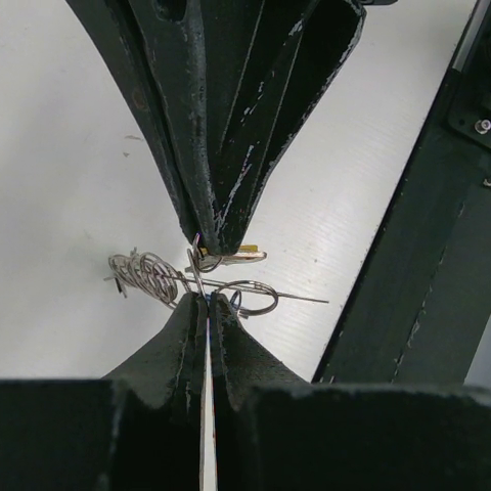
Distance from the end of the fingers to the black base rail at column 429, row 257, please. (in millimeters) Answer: 333 millimeters
